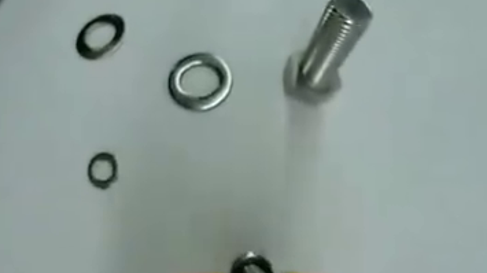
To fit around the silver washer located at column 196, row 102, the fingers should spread 0.035 meters.
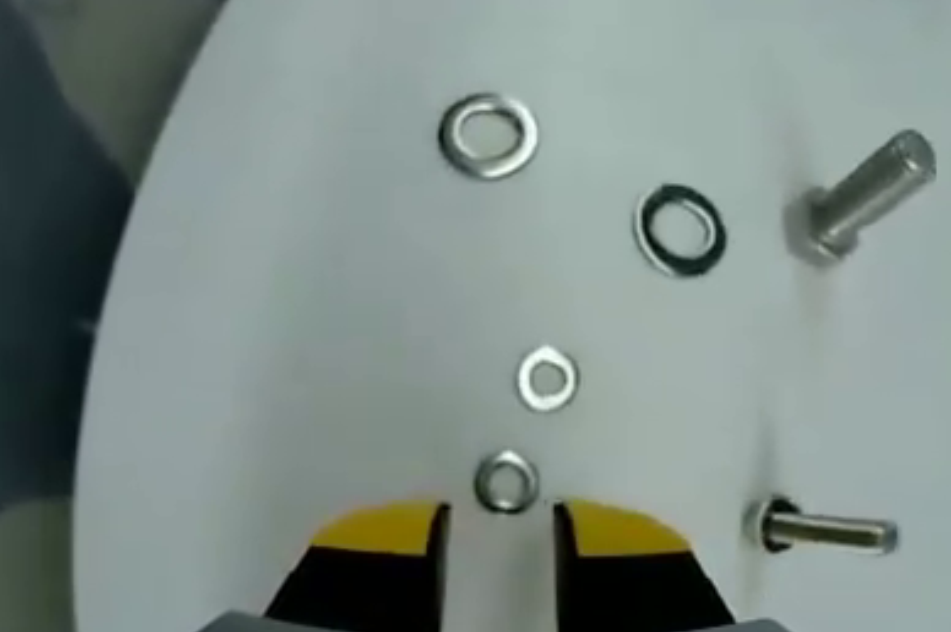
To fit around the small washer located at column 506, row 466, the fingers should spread 0.019 meters.
